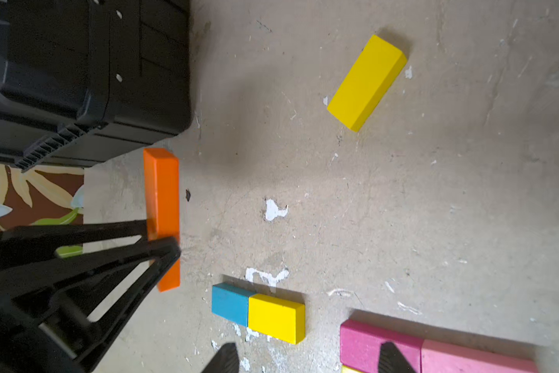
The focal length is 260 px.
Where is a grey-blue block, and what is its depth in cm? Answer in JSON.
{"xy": [230, 299], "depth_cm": 28.2}
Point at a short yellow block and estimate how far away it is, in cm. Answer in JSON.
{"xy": [377, 67], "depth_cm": 19.4}
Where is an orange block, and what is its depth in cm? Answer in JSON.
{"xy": [161, 162], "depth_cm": 16.0}
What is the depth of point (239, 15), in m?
0.302
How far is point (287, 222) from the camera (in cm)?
25.9
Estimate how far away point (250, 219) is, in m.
0.287
